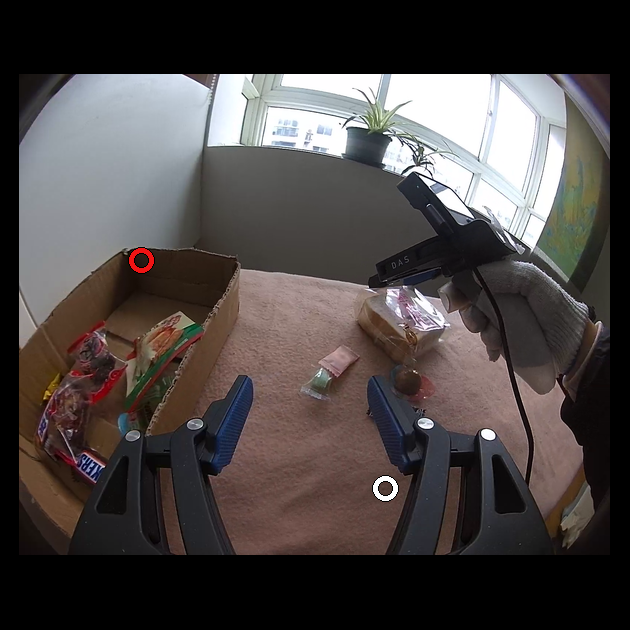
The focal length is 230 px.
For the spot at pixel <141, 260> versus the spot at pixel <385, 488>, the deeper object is the spot at pixel <141, 260>.
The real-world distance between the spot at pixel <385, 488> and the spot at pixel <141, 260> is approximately 33.1 cm.
